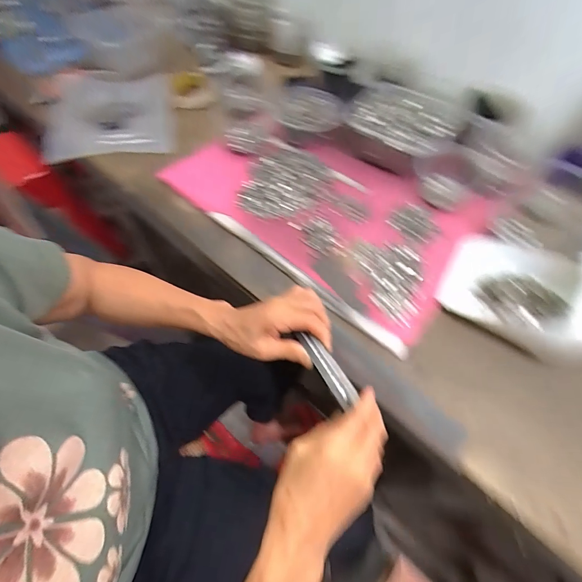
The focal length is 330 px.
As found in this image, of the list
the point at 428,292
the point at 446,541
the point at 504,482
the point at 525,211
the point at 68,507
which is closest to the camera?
the point at 68,507

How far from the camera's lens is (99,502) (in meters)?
0.273

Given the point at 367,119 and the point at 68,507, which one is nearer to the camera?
the point at 68,507

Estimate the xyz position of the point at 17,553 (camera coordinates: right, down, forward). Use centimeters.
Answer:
(-17.3, 16.6, 20.7)

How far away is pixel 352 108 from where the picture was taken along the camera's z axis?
615 millimetres

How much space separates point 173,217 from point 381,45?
51.2 centimetres

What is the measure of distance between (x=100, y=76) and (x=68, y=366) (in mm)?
770

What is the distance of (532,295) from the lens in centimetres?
47.5

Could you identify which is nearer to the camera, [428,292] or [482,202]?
[428,292]

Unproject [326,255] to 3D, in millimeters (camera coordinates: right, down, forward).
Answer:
(57, -57, 525)

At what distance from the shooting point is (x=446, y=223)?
55.8 centimetres

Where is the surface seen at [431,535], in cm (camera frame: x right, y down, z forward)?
(36.8, 63.8, 85.0)

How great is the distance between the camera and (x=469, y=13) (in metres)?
0.562

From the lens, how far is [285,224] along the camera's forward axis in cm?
55.2

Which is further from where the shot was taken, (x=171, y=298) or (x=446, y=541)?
(x=446, y=541)

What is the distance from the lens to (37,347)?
0.846 ft

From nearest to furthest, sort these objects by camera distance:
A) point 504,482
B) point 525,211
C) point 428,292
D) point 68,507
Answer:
point 68,507
point 504,482
point 428,292
point 525,211

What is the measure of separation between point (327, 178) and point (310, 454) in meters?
0.483

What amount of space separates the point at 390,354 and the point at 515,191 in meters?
0.355

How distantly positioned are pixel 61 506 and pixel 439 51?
90.2 cm

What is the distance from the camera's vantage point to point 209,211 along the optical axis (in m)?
0.566

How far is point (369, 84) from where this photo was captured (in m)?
0.667

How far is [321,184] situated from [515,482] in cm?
51.7
